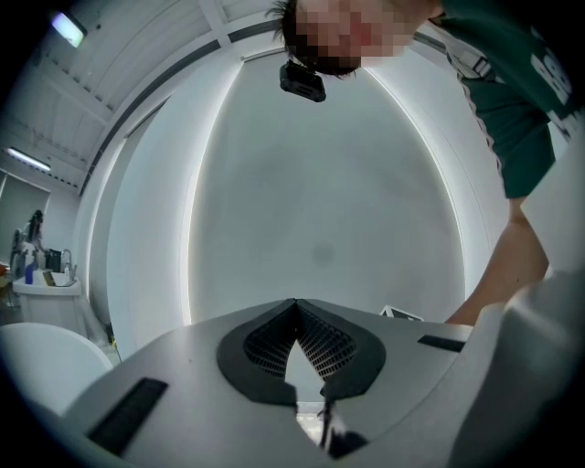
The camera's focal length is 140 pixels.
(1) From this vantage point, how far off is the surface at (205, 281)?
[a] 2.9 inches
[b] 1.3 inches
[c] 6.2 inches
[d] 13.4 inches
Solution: [d] 13.4 inches
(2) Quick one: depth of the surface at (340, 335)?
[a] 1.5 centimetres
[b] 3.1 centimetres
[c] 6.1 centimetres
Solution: [c] 6.1 centimetres
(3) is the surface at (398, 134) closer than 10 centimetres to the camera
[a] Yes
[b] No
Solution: [b] No
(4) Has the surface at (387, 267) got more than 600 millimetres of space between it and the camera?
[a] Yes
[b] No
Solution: [b] No
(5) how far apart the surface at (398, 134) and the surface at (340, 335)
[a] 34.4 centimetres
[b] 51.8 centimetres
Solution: [b] 51.8 centimetres
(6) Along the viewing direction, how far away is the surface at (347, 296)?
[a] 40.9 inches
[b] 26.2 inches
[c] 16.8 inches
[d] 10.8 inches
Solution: [d] 10.8 inches
